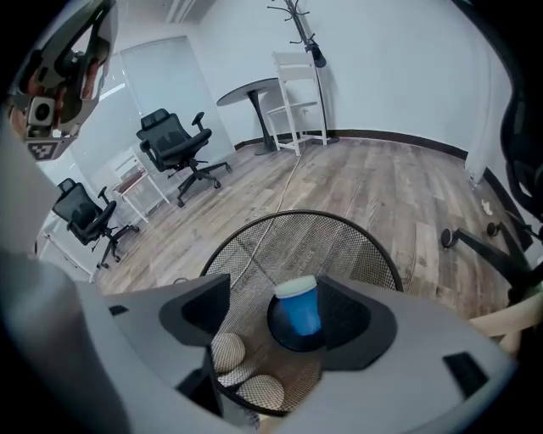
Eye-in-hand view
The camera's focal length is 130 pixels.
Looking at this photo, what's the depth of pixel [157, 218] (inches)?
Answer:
42.2 inches.
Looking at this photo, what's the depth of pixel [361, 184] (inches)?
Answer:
22.2 inches.
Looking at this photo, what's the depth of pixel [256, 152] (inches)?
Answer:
58.4 inches.
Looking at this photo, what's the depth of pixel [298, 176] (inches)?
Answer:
30.9 inches.
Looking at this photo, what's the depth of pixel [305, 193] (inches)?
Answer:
25.3 inches.
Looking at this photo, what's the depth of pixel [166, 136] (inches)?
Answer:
40.0 inches.
